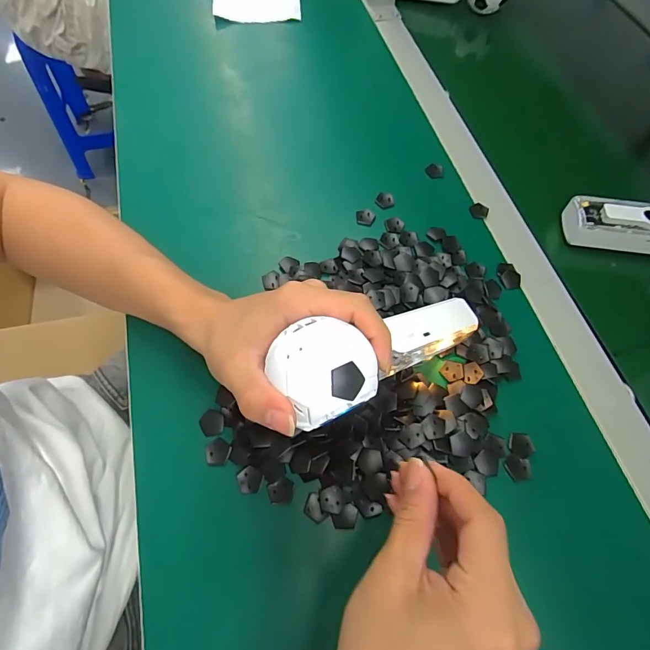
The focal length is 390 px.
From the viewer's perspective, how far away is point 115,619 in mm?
345

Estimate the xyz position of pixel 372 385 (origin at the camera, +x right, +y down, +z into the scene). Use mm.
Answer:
(25, 32, 209)

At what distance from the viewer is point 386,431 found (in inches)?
11.42

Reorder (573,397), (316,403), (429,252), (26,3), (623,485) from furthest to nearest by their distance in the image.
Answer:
(26,3) > (429,252) > (573,397) > (623,485) > (316,403)

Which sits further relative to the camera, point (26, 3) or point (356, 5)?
point (26, 3)

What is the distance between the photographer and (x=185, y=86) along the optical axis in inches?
18.53

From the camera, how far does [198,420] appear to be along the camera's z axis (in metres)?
0.300

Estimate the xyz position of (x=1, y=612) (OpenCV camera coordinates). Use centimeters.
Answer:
(-18.9, 16.8, 22.9)

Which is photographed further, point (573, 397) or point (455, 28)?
point (455, 28)

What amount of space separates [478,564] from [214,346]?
0.583ft

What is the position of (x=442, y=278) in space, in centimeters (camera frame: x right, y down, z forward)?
(10.7, -4.2, 35.5)

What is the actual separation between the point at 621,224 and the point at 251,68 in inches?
17.66

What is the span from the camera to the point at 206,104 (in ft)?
1.513

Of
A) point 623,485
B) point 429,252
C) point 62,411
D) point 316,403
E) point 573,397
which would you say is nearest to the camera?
point 316,403

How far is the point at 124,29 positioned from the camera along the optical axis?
52.3 cm

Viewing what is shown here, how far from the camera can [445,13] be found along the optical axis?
0.582m

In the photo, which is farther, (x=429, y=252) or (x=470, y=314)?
(x=429, y=252)

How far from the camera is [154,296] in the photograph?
275mm

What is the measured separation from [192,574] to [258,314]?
18.0 centimetres

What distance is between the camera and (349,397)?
0.652 ft

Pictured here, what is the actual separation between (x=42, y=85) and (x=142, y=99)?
962mm

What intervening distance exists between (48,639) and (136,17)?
26.89 inches

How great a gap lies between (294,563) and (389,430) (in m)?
0.110
